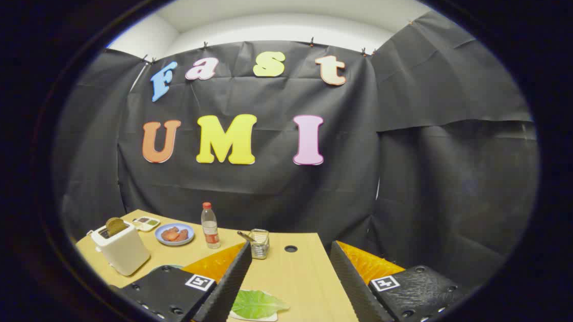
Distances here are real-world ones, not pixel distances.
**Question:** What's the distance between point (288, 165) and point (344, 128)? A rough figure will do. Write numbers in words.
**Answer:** Forty centimetres.

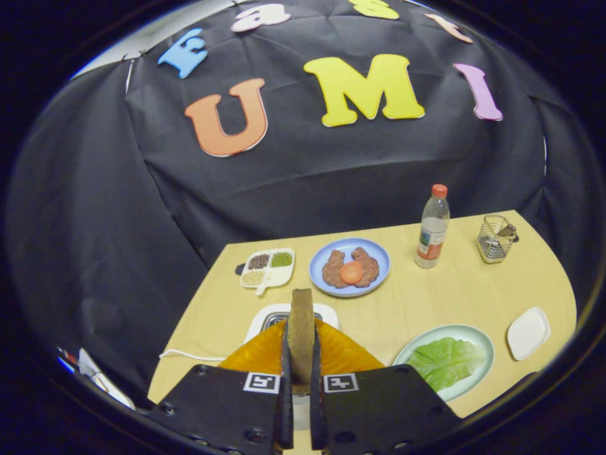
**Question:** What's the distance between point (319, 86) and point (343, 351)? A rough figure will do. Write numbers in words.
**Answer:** Seventy-four centimetres.

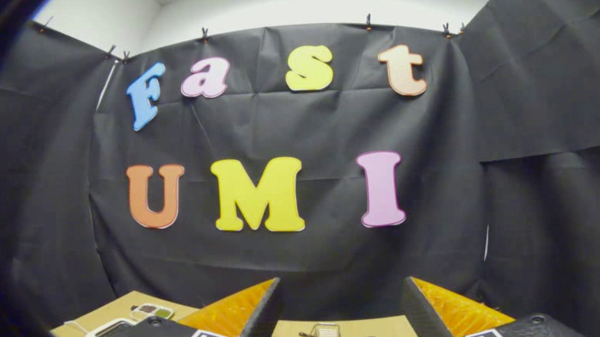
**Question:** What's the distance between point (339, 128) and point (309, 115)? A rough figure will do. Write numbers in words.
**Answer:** Thirteen centimetres.

